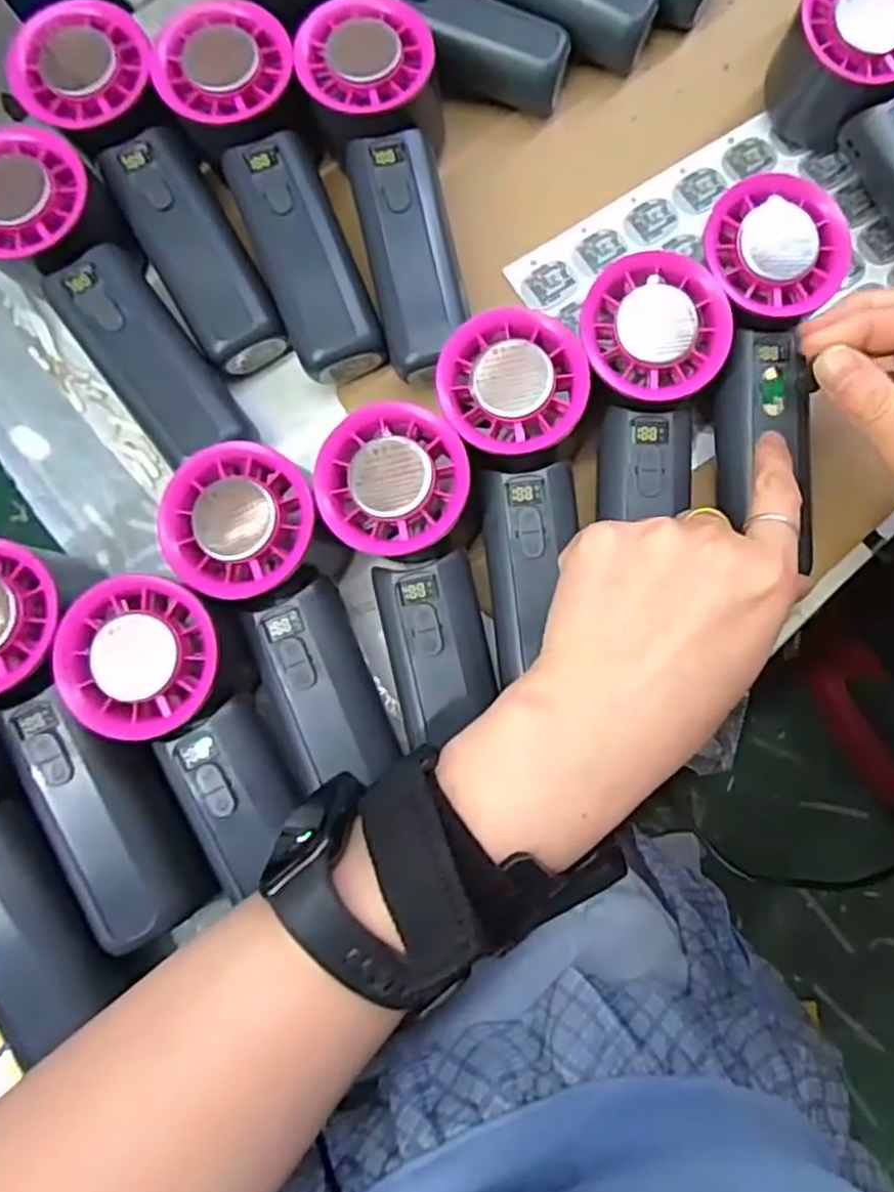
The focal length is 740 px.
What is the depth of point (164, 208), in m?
0.293
